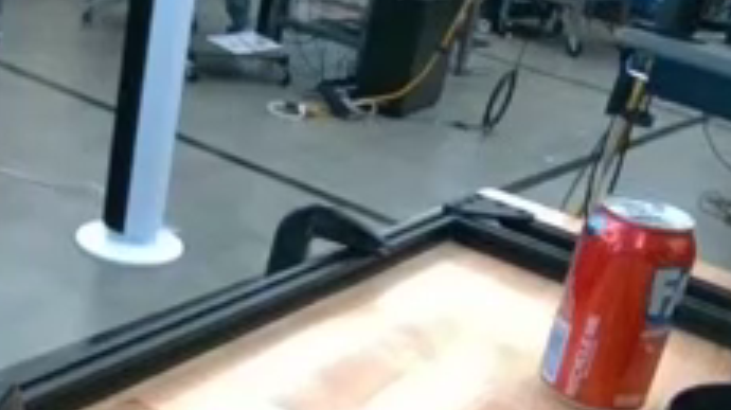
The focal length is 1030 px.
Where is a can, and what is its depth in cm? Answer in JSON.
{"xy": [634, 255], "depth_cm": 58.4}
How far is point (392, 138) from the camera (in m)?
3.91
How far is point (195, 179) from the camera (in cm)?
314.6
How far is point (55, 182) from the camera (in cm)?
293.3
